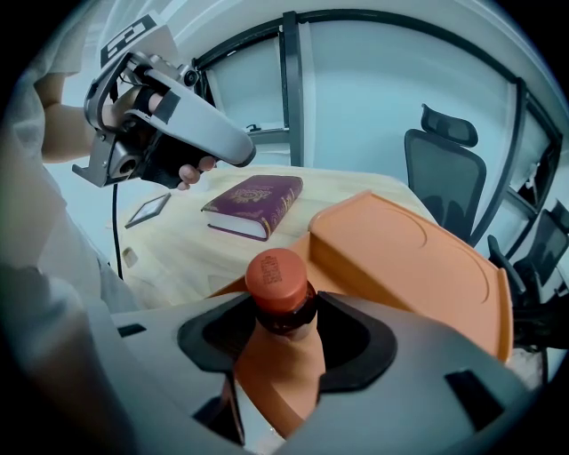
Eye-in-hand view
Question: Tell which is farther away: the small bottle near 277,277 or the surface at 284,102.
Answer: surface at 284,102

Question: Tell me: the surface at 338,236 or the surface at 224,112, which is nearer the camera?
Answer: surface at 338,236

Question: How far is the surface at 384,251 from me, looking through this camera? Measure in centimeters. Round it.
Answer: 12

